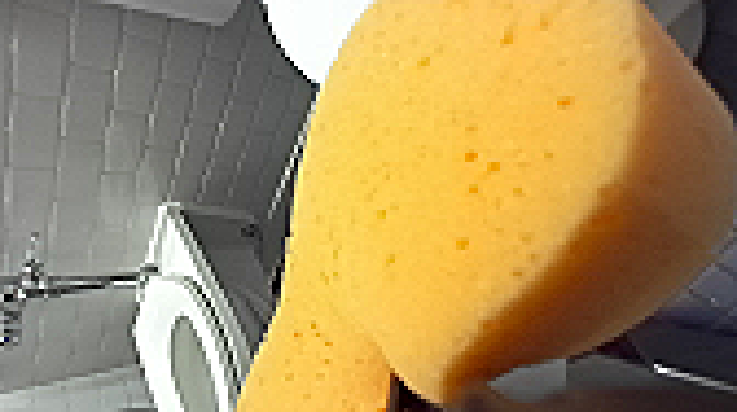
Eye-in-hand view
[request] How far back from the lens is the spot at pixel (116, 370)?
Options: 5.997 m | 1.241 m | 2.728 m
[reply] 1.241 m
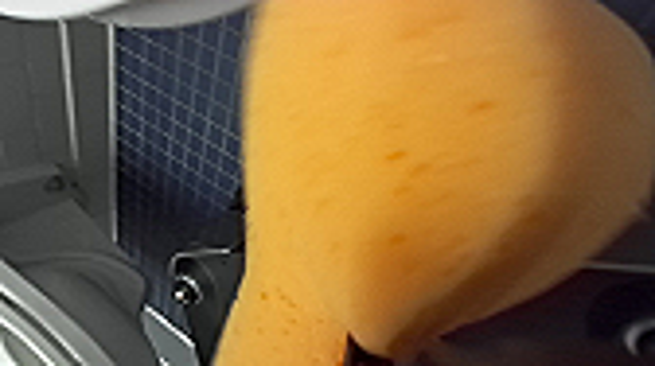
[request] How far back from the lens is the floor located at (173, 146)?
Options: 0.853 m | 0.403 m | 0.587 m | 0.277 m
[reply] 0.853 m
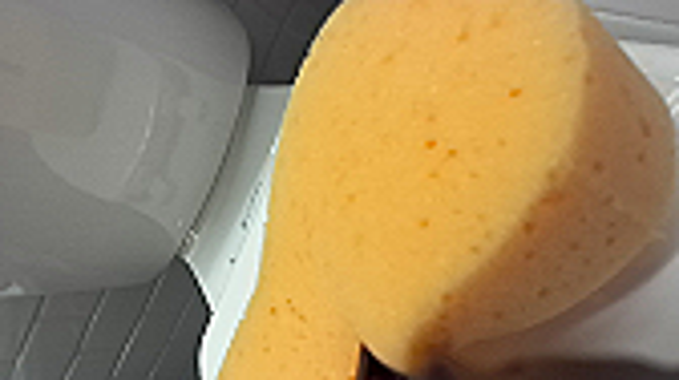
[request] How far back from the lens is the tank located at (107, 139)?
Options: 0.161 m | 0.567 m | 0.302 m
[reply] 0.302 m
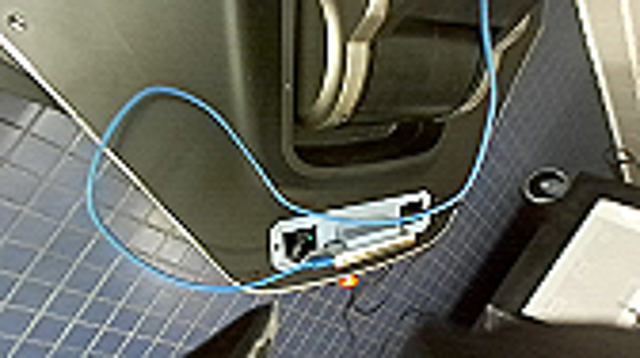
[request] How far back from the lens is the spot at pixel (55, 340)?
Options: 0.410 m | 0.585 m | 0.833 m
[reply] 0.585 m
